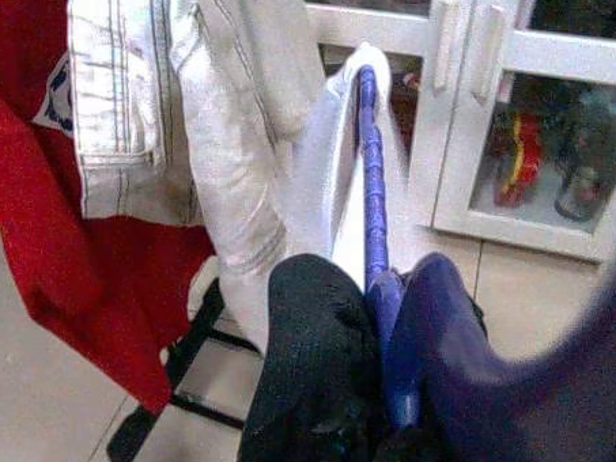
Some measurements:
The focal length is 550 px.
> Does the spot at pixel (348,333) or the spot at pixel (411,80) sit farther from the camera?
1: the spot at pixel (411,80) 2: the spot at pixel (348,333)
1: the spot at pixel (411,80)
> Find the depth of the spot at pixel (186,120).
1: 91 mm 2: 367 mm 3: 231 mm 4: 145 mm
2: 367 mm
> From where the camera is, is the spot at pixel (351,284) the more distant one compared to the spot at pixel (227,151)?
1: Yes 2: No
2: No
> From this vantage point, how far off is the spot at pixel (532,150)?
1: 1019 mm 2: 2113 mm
1: 1019 mm
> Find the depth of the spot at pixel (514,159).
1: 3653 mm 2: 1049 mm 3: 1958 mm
2: 1049 mm
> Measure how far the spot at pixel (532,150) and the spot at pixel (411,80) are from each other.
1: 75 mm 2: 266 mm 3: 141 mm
2: 266 mm
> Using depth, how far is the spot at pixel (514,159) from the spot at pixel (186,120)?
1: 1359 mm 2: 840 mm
2: 840 mm
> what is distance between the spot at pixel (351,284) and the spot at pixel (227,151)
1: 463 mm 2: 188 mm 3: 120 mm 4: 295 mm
4: 295 mm
